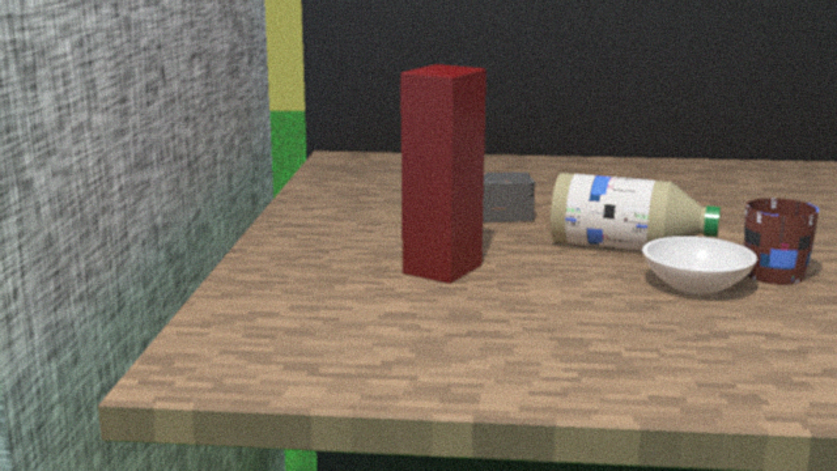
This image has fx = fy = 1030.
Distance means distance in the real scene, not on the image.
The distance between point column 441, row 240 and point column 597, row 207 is 173 millimetres.
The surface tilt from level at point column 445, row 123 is 90°.
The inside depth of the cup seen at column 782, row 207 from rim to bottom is 60 millimetres.
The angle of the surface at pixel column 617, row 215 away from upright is 12°.
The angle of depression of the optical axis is 17°.
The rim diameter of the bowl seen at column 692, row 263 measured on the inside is 91 millimetres.
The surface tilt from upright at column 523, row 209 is 0°.
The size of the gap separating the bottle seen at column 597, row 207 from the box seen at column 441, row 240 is 85 millimetres.
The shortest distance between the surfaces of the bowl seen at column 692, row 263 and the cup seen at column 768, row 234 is 6 millimetres.
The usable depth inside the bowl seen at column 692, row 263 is 25 millimetres.
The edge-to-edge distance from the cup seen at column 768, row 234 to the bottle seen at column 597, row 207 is 30 millimetres.
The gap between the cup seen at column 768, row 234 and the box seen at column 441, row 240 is 240 millimetres.
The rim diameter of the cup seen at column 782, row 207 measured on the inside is 60 millimetres.
